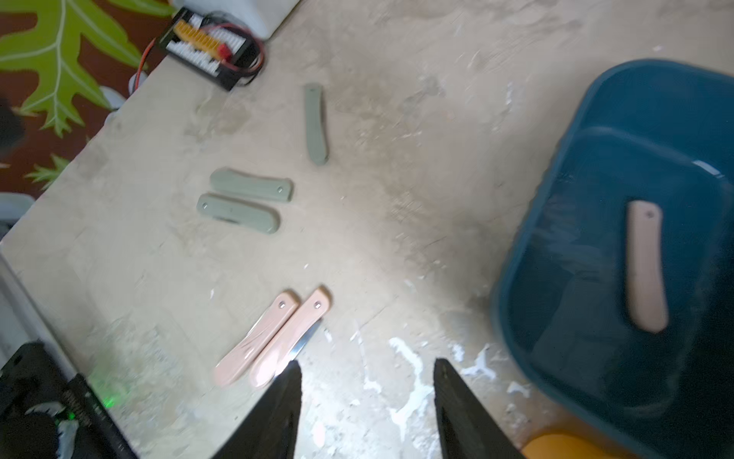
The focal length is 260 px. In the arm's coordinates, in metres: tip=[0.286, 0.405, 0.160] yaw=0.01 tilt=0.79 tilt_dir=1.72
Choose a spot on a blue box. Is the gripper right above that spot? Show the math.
Blue box: at (575, 258)
Where the gripper would land: (388, 342)
Gap right in the image ≈ 0.164 m
Gap up in the image ≈ 0.066 m
Image right, in the arm's axes = (cos(yaw), sin(yaw)) = (cos(0.01), sin(0.01)) = (1.000, 0.010)
Image up, in the arm's axes = (-sin(yaw), cos(yaw)) = (-0.010, 1.000)
Move = gap right × image right + gap up × image up = 0.164 × (1.000, 0.010) + 0.066 × (-0.010, 1.000) = (0.163, 0.068) m
New position = tip + move = (0.286, 0.405) + (0.163, 0.068) = (0.449, 0.473) m
Distance to move = √(0.163² + 0.068²) = 0.177 m
Lined up (within 0.02 m)? 0.177 ≥ 0.02, so no
